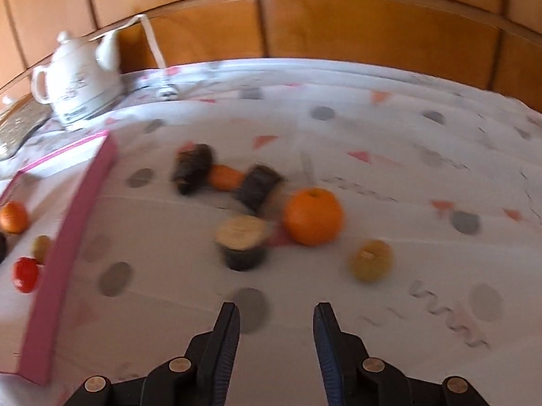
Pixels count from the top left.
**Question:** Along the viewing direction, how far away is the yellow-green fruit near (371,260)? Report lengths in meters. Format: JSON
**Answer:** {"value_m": 0.165}

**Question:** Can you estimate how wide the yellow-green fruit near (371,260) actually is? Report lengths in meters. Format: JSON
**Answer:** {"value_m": 0.030}

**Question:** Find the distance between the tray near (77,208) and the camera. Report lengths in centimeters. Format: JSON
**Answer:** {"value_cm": 21.4}

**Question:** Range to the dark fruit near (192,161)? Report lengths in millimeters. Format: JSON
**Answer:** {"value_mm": 224}

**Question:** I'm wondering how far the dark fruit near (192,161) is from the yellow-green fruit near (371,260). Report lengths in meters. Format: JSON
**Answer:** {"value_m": 0.158}

